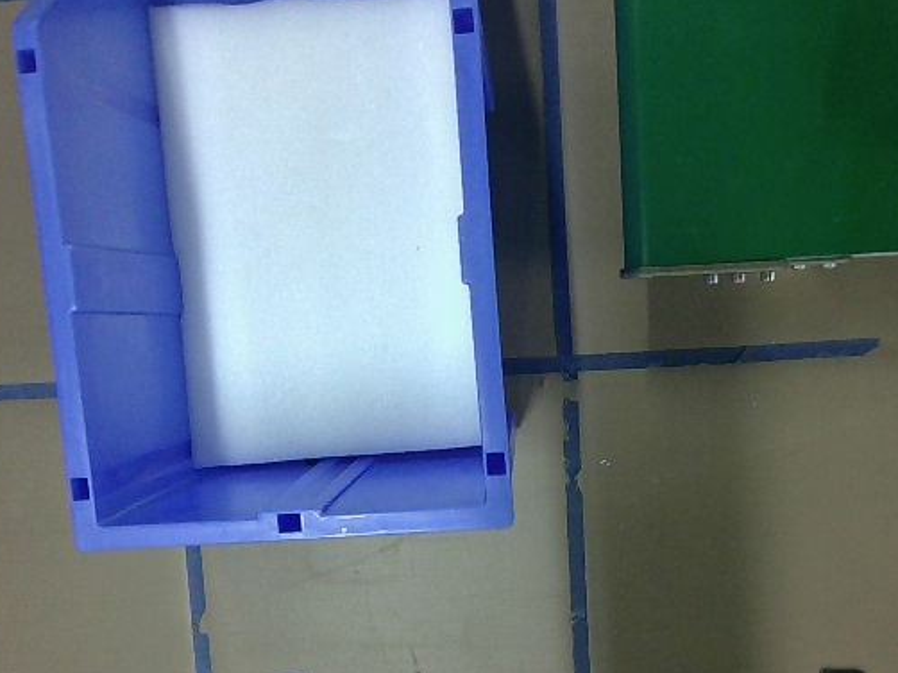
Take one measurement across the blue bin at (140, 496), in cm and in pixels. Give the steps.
True span ≈ 19.9 cm
Opposite edges: (44, 262), (490, 231)
Span in pixels = sqrt((490 - 44)^2 + (262 - 231)^2) = 447 px
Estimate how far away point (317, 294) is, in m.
0.469
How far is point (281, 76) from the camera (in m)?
0.458
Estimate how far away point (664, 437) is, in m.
0.500
